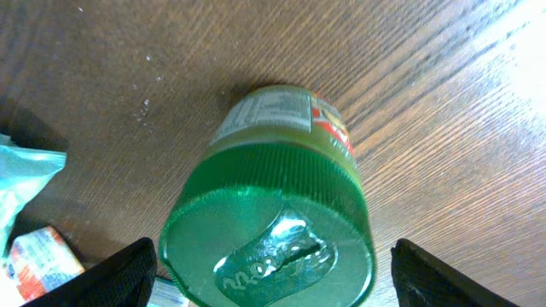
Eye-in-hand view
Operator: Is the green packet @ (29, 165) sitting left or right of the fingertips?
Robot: Left.
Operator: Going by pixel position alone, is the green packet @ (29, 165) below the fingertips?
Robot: No.
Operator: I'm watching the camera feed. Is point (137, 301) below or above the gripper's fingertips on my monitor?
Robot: Below.
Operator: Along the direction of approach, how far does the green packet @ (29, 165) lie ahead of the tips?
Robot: Roughly 7.3 centimetres.
